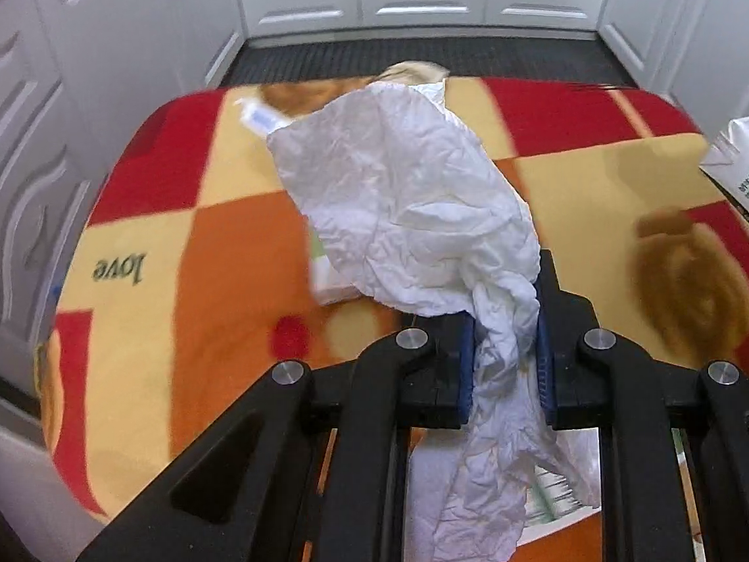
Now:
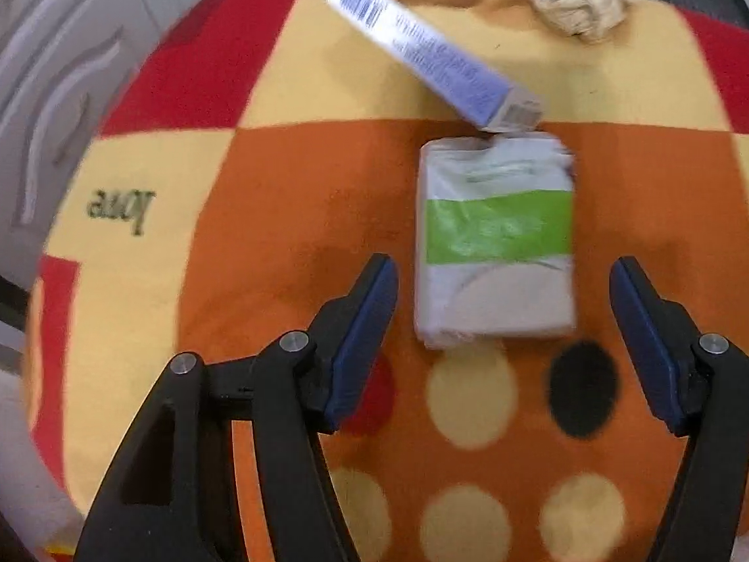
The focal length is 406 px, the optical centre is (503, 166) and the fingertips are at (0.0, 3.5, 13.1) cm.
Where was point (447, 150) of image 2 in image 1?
[330, 200]
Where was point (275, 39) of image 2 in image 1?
[210, 147]
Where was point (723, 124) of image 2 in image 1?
[510, 153]
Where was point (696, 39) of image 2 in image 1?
[493, 97]
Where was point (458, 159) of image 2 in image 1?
[337, 204]
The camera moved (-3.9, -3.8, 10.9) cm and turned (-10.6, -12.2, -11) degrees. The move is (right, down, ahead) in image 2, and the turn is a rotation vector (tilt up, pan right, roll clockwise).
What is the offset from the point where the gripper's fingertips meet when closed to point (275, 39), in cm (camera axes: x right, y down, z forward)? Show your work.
Same point in image 1: (210, 147)
Lens distortion: too large to triangulate
Depth ≈ 20.5 cm
Right of the camera ≈ -13.5 cm
Down from the camera ≈ -7.6 cm
Offset = (right, down, depth) - fingertips = (-13.5, -7.6, 20.5) - (0.0, 3.5, 13.1) = (-13.5, -11.1, 7.4) cm
If I closed now, would that point be between the fingertips? no
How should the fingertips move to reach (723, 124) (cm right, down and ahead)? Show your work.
Same point in image 1: (510, 153)
Lens distortion: too large to triangulate
Depth ≈ 19.5 cm
Right of the camera ≈ 11.9 cm
Down from the camera ≈ -2.3 cm
Offset = (right, down, depth) - fingertips = (11.9, -2.3, 19.5) - (0.0, 3.5, 13.1) = (11.9, -5.8, 6.4) cm
If I closed now, would that point be between the fingertips? no
